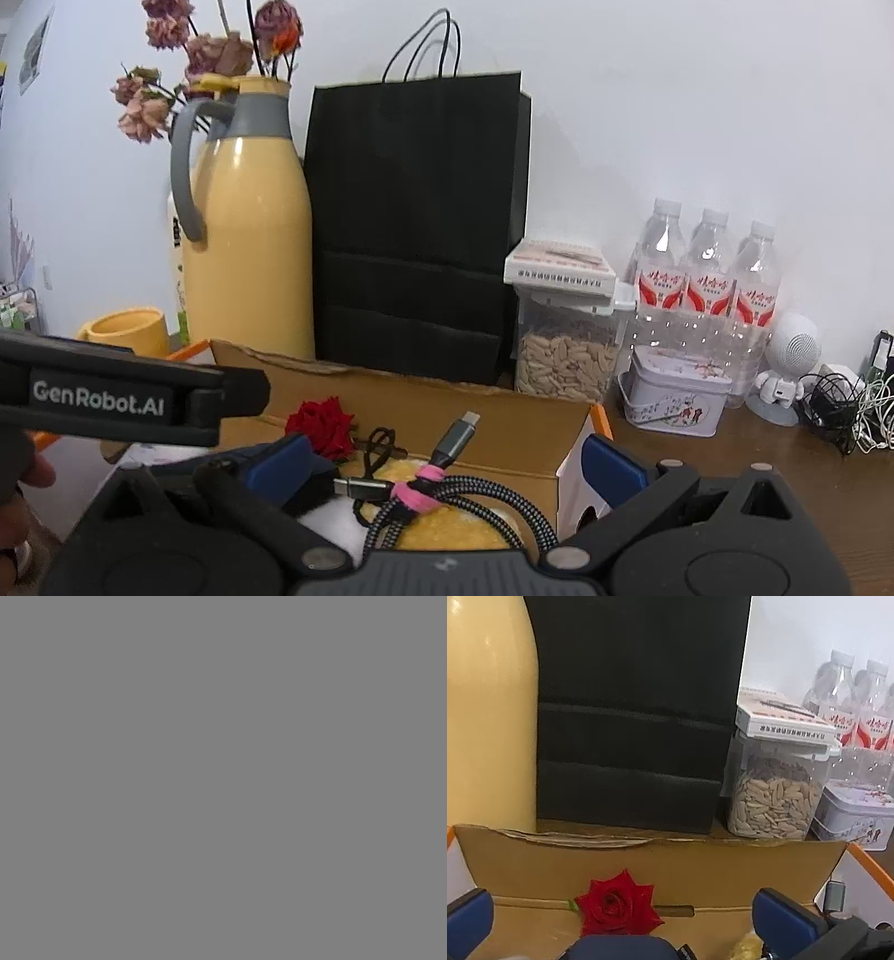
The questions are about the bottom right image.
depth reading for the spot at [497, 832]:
0.27 m.
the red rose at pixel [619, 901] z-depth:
0.28 m.
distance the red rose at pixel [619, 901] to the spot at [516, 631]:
0.21 m.
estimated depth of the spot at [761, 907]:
0.13 m.
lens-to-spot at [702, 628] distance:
0.38 m.
